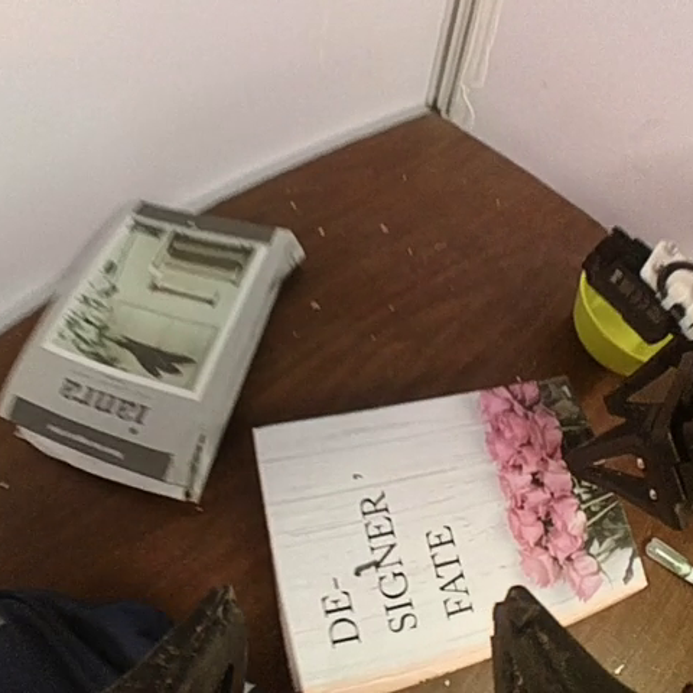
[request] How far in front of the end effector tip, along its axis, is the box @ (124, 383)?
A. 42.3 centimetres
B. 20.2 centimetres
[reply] B
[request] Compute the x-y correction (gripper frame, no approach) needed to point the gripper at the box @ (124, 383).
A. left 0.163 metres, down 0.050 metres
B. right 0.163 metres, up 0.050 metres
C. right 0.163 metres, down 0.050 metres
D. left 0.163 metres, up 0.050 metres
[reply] A
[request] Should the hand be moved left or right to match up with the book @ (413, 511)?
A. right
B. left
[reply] A
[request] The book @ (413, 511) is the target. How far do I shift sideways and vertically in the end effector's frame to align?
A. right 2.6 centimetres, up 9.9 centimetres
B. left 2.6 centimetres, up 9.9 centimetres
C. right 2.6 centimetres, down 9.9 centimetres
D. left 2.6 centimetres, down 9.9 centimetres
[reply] C
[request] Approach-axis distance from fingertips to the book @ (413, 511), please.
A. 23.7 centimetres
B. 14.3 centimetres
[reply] B
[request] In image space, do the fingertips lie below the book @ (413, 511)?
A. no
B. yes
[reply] B
